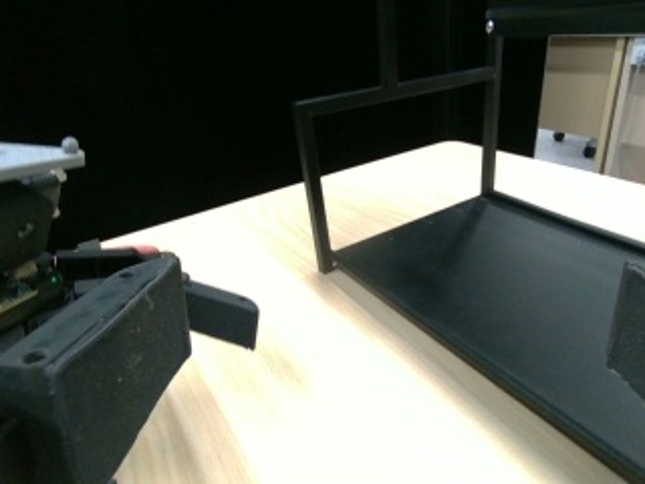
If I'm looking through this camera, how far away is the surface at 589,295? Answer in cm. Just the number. 29.6
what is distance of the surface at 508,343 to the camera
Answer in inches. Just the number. 10.5
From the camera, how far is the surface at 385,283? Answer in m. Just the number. 0.337
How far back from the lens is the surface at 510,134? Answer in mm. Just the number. 1705
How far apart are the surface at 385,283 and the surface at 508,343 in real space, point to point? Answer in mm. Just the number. 102
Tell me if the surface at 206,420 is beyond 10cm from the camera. Yes
